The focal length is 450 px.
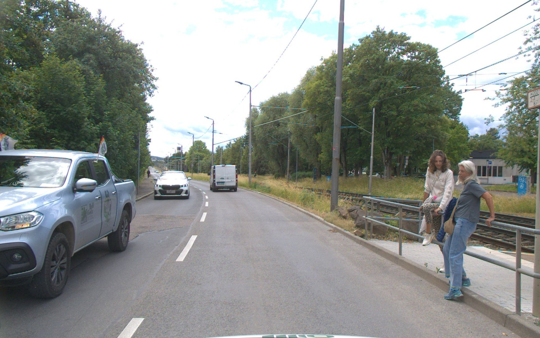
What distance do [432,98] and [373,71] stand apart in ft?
22.2

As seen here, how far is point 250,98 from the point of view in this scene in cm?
3988

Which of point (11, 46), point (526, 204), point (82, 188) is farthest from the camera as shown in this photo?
point (526, 204)

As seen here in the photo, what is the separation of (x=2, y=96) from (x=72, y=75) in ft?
37.7

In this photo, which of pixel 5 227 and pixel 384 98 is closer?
pixel 5 227

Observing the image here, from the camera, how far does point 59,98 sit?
811 inches

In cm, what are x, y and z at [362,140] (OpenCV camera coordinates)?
(1066, -293, 5473)

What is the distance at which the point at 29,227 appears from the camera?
17.4 feet

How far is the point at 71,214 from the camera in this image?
572 cm

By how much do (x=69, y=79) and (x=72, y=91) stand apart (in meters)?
0.52

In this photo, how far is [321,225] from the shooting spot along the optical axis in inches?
497

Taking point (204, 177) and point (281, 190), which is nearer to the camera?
point (281, 190)

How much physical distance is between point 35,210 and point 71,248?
0.71 m

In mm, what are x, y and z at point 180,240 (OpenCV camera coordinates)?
(-2043, 1545, 9909)

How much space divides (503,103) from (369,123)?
21302mm

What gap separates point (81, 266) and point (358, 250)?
5.07 m

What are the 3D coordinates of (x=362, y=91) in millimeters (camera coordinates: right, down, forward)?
(8945, -7274, 46350)

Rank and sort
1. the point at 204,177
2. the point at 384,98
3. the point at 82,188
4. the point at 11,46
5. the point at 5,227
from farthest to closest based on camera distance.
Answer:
the point at 204,177, the point at 384,98, the point at 11,46, the point at 82,188, the point at 5,227

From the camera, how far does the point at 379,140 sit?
47450mm

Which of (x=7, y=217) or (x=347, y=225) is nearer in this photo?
(x=7, y=217)

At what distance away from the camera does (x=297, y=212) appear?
16673 millimetres

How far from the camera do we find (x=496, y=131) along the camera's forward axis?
28426 millimetres

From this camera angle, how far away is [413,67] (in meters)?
43.8
